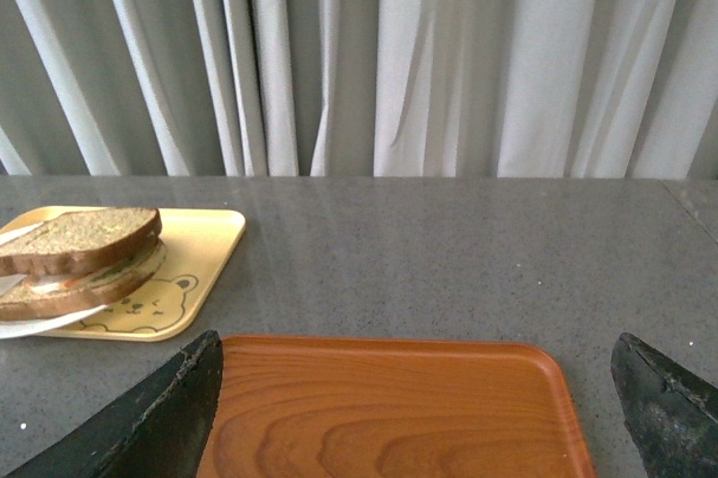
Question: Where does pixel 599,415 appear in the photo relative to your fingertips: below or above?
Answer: In the photo, pixel 599,415 is below the fingertips.

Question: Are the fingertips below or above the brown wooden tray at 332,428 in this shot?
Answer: In the shot, the fingertips are above the brown wooden tray at 332,428.

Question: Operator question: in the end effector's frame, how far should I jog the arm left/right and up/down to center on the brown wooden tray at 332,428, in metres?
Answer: It's 0.042 metres to the left and 0.227 metres down in the gripper's frame.

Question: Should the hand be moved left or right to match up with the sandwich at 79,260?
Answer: I'm going with left.

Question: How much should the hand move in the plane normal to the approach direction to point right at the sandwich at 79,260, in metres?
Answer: Aligning the claw with the sandwich at 79,260 in the end effector's frame takes 0.277 metres to the left and 0.157 metres down.

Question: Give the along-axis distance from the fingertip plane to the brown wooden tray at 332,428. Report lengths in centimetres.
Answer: It's 15.6 centimetres.

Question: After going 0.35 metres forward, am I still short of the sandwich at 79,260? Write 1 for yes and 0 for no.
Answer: 0

